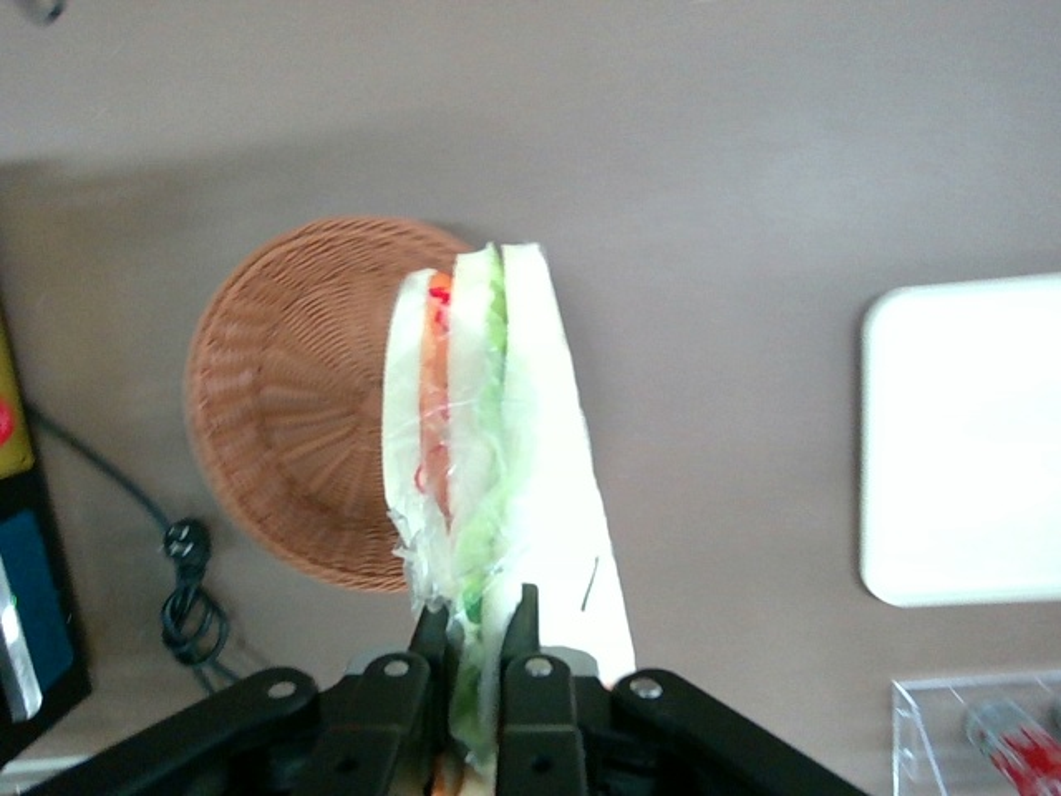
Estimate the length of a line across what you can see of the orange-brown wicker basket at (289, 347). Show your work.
Physical size ≈ 27.3 cm
Edge pixels: (280, 557), (345, 218)
Apparent size = √((345 - 280)² + (557 - 218)²) = 345 px
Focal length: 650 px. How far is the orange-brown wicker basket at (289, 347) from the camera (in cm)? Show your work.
Distance from the camera = focal length · physical size / apparent size = 650 · 27.3 / 345 = 51.4 cm
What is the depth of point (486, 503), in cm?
14.4
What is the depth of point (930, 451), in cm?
51.7
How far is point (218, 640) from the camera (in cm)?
59.5
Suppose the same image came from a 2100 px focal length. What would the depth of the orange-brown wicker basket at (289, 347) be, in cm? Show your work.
Distance from the camera = focal length · physical size / apparent size = 2100 · 27.3 / 345 = 166.2 cm
